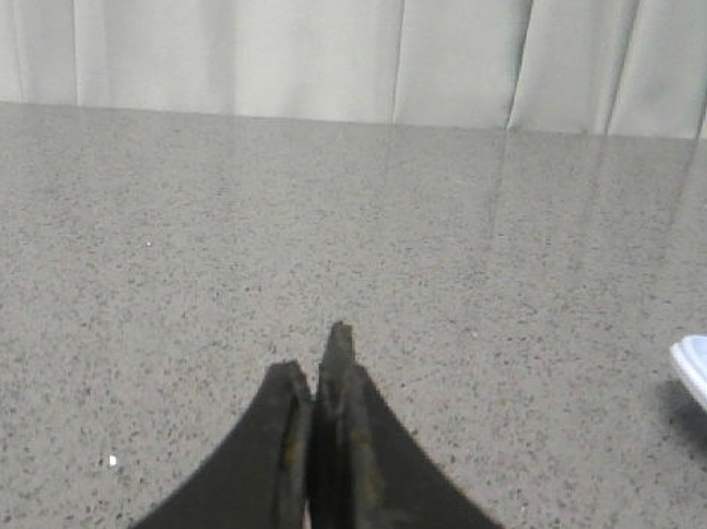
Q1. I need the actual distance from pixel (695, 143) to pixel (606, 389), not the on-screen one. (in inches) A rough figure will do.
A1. 20in

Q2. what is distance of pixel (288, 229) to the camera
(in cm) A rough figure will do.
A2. 50cm

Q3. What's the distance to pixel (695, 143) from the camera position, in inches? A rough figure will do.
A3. 30in

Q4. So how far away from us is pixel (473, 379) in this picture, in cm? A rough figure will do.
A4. 35cm

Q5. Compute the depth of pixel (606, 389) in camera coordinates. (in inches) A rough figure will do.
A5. 14in

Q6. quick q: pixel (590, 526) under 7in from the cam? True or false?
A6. false

